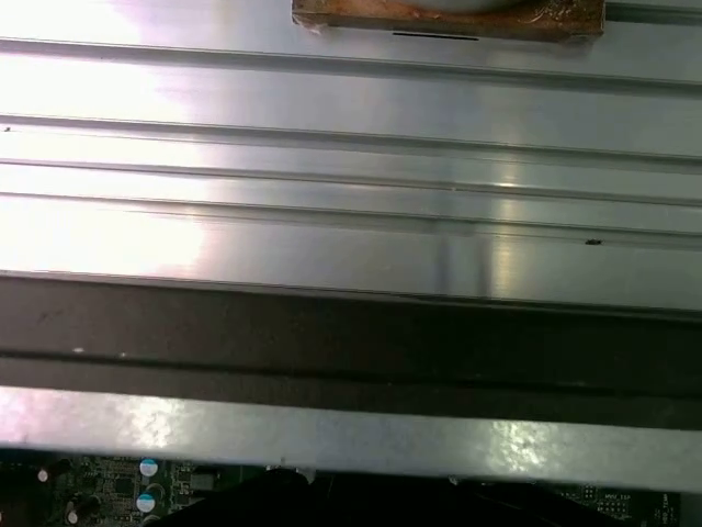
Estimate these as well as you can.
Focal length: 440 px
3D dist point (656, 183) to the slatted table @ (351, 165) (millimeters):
162
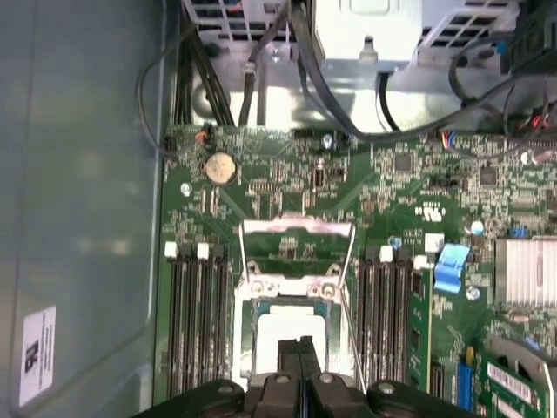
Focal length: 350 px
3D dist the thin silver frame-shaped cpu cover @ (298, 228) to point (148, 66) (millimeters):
135
